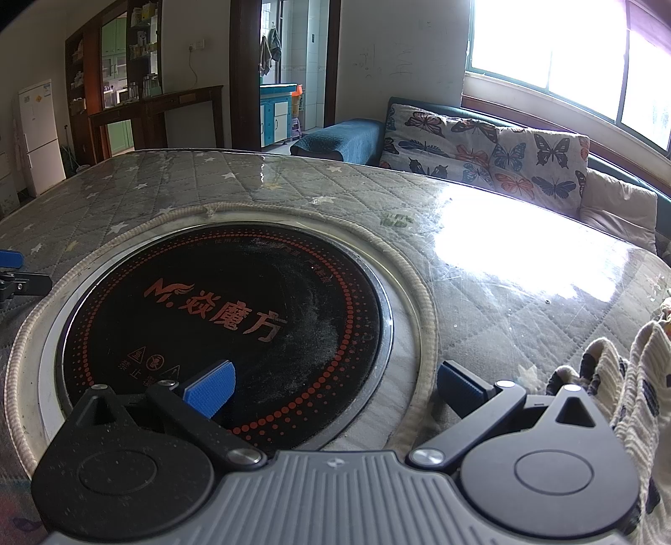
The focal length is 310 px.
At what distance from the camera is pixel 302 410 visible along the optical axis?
0.138m

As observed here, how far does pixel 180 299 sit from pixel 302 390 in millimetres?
110

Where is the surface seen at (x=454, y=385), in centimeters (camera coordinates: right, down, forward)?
(4.5, 3.6, 11.1)

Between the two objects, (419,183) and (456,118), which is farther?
(456,118)

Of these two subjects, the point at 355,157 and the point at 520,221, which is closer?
the point at 520,221

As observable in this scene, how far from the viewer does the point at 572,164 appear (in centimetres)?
119.6

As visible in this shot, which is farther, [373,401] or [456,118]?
[456,118]

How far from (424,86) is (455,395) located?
190.0 centimetres

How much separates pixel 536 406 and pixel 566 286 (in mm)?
213

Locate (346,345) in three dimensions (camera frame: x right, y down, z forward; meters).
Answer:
(0.004, 0.030, 0.172)

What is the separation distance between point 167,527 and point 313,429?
0.330 feet

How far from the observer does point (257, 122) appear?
220.4 centimetres

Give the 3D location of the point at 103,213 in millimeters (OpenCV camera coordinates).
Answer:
(-298, -99, 301)

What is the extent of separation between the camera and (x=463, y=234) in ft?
0.937

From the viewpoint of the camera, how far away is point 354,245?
258 millimetres

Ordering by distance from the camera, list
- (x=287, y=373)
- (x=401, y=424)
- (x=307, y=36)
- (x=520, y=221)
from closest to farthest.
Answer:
(x=401, y=424) → (x=287, y=373) → (x=520, y=221) → (x=307, y=36)

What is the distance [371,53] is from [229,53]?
109.1 centimetres

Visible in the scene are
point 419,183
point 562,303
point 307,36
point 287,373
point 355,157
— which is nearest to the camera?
point 287,373

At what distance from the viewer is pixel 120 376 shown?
0.140m

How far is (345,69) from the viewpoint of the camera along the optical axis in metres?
1.571

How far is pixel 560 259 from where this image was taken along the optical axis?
26.5 cm

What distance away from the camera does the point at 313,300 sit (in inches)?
7.88

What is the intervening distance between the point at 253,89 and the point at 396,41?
3.933ft
